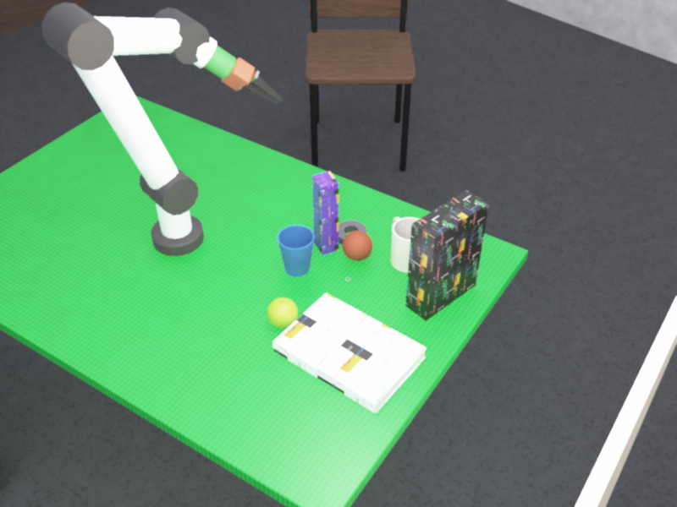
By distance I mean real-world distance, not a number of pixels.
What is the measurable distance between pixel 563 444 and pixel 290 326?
1.233m

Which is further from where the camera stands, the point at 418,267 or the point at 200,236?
the point at 200,236

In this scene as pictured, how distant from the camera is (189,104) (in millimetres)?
3834

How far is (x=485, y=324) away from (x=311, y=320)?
1.334m

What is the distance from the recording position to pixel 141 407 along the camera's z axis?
4.728 ft

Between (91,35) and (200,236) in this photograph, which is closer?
(91,35)

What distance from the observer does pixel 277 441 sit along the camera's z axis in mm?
1387

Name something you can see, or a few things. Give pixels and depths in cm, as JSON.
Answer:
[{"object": "cup", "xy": [296, 257], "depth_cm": 164.2}, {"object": "book", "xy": [349, 351], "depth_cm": 150.3}]

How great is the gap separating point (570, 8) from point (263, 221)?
323.2 centimetres

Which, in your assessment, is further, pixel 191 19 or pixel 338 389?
pixel 191 19

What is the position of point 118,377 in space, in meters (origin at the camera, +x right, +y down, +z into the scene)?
(-0.415, 0.234, 1.493)

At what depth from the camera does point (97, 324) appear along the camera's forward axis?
1.592m

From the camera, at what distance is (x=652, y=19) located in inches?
161.20

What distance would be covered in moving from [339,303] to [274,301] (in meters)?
0.133

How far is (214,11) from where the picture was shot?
15.017 ft

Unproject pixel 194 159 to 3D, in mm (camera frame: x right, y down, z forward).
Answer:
(-367, -240, 2012)

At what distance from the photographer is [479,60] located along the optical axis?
414.8cm

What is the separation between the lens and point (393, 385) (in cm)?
145.5
